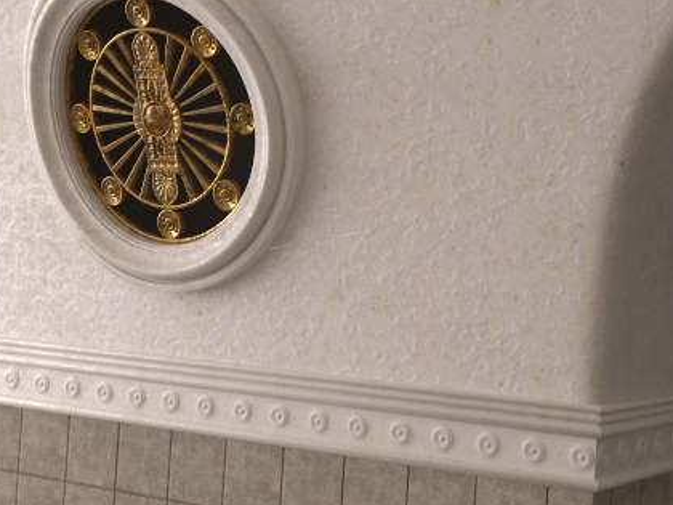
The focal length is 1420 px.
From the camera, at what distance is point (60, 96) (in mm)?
5257

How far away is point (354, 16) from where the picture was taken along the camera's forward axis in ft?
14.7

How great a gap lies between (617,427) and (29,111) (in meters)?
2.45

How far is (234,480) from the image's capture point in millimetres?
5015

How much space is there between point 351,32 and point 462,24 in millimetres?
402

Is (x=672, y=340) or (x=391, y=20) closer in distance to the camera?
(x=391, y=20)

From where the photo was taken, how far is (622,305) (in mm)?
4377

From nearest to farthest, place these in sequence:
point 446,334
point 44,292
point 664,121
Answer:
point 664,121
point 446,334
point 44,292

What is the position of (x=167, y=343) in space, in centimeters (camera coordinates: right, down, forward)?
(-61, 33, 521)

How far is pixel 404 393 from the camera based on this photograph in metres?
4.64

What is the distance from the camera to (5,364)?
18.5ft

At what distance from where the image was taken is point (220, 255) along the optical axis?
491 cm

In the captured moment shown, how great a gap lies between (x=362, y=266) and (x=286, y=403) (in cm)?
57

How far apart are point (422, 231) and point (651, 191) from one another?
2.42ft

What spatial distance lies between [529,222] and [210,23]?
126 cm

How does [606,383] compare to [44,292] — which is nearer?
[606,383]

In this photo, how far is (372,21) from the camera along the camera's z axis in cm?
446

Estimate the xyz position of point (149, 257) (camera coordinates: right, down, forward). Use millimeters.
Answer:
(-666, 17, 5129)

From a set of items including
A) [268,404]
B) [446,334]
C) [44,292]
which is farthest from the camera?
[44,292]

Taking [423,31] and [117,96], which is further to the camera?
[117,96]

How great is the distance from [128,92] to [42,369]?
46.6 inches

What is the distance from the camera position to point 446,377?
180 inches

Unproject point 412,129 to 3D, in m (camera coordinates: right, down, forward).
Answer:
(0.24, -0.39, 4.51)
